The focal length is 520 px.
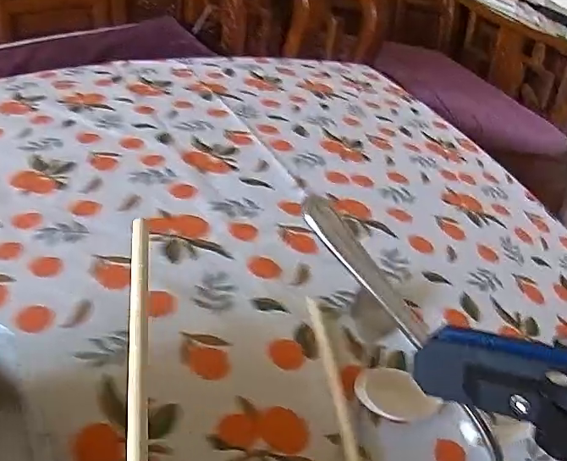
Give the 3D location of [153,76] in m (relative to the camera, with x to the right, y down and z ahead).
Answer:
(-0.139, -0.186, 0.586)

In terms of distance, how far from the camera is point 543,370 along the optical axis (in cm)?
13.5

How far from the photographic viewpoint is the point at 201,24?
1.106 meters

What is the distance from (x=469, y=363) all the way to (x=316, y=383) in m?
0.131

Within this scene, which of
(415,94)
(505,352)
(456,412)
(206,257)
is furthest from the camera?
(415,94)

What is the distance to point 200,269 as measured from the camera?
32.0 cm

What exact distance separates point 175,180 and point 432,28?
139.3 cm

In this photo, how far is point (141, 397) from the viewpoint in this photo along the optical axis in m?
0.134

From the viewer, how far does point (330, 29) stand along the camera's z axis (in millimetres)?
943

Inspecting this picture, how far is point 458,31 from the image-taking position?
1500mm

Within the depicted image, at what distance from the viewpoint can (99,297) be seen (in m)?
0.283

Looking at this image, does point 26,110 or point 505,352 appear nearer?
point 505,352

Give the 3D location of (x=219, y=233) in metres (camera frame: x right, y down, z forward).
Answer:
(-0.043, 0.002, 0.353)

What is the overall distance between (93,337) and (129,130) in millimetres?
253

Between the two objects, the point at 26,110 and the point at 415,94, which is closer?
the point at 26,110

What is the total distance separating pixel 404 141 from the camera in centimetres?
56.0

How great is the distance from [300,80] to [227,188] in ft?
1.000

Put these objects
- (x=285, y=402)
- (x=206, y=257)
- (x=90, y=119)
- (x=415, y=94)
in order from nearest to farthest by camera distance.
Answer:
(x=285, y=402) < (x=206, y=257) < (x=90, y=119) < (x=415, y=94)

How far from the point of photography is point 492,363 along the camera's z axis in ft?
0.475

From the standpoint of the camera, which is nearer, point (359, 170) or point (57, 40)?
point (359, 170)

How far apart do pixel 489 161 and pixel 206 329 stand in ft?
1.464

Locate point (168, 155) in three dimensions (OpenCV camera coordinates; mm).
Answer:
(-92, -65, 430)

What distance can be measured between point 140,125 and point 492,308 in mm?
336
